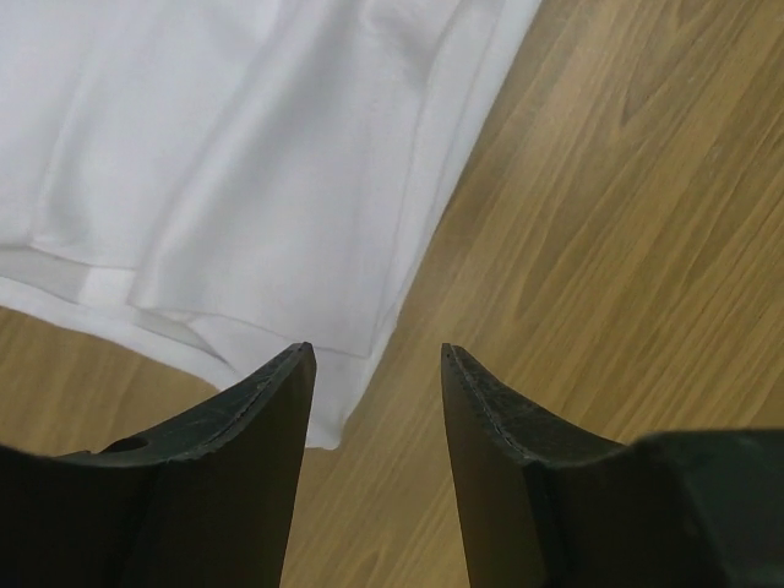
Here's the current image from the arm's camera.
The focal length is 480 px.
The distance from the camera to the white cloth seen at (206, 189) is 19.7 centimetres.
